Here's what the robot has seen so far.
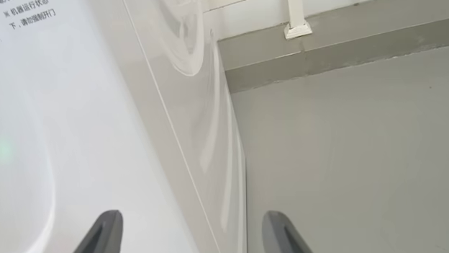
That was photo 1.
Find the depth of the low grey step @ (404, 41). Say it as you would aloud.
Ninety-four centimetres.

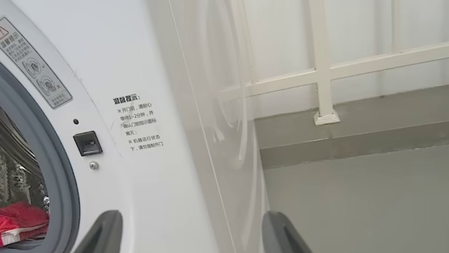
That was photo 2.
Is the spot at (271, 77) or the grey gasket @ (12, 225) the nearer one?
The grey gasket @ (12, 225).

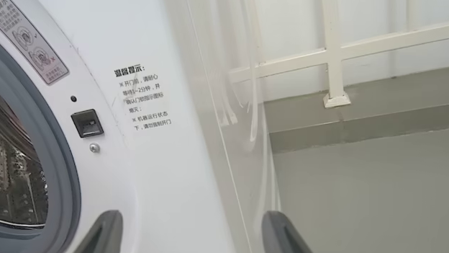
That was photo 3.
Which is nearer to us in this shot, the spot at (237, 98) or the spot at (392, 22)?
The spot at (237, 98).

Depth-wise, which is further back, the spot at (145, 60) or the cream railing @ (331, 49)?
The cream railing @ (331, 49).

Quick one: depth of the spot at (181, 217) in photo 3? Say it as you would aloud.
Twenty-nine centimetres.

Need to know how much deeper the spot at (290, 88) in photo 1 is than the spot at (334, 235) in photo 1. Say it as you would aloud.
Forty-two centimetres.

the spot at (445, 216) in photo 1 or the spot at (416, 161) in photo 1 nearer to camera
The spot at (445, 216) in photo 1.

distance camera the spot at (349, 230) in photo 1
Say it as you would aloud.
Fifty-seven centimetres.

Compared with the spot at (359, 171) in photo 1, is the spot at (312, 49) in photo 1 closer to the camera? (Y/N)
N.

